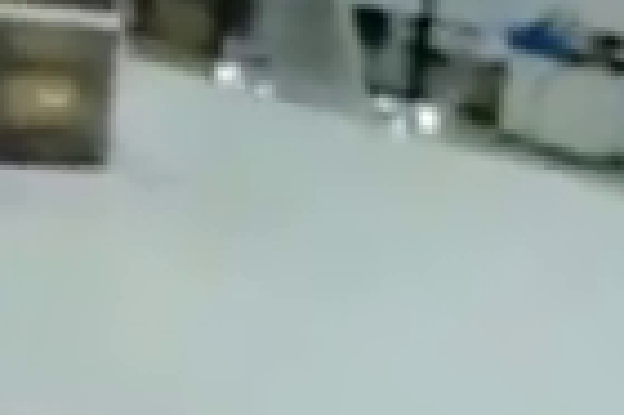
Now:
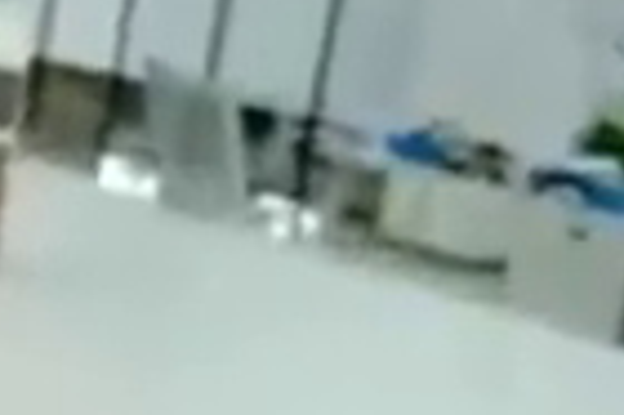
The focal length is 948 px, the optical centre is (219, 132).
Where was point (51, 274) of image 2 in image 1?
[165, 169]
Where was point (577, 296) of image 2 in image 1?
out of view
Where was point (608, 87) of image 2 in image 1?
out of view
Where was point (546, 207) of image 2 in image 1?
out of view
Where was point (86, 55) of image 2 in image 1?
out of view
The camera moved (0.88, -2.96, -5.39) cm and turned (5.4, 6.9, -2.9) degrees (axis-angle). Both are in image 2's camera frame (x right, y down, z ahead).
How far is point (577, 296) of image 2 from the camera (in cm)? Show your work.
Same point in image 1: out of view, so can't triangulate
Depth by eye ≈ 267.0 cm
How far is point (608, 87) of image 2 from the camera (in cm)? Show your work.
Same point in image 1: out of view, so can't triangulate
Depth by eye ≈ 510.5 cm
